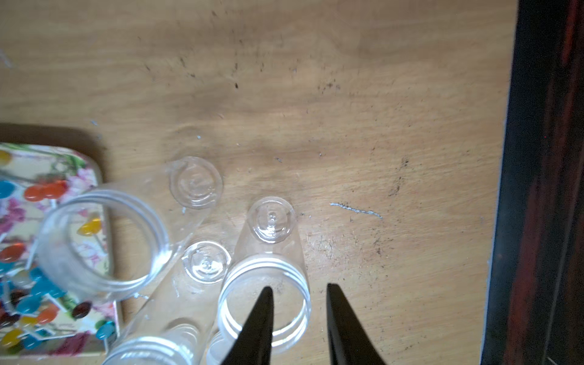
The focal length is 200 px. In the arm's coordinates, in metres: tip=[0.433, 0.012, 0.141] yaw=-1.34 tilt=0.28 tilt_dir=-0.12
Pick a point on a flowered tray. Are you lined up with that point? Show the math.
Flowered tray: at (55, 171)
Going straight down, the gripper lands at: (285, 205)
Offset right in the image ~ -0.215 m
Offset up in the image ~ 0.036 m
Image right, in the arm's axes = (cos(yaw), sin(yaw)) = (cos(-1.34), sin(-1.34)) = (0.229, -0.973)
Image up, in the arm's axes = (-sin(yaw), cos(yaw)) = (0.973, 0.229)
Move = offset right * image right + offset up * image up = -0.215 * (0.229, -0.973) + 0.036 * (0.973, 0.229) = (-0.014, 0.217) m
Target = tip + move = (0.433, 0.012) + (-0.014, 0.217) = (0.419, 0.229) m
Length of the move = sqrt((-0.014)**2 + 0.217**2) = 0.217 m
Lined up (within 0.02 m)? 0.217 >= 0.02, so no
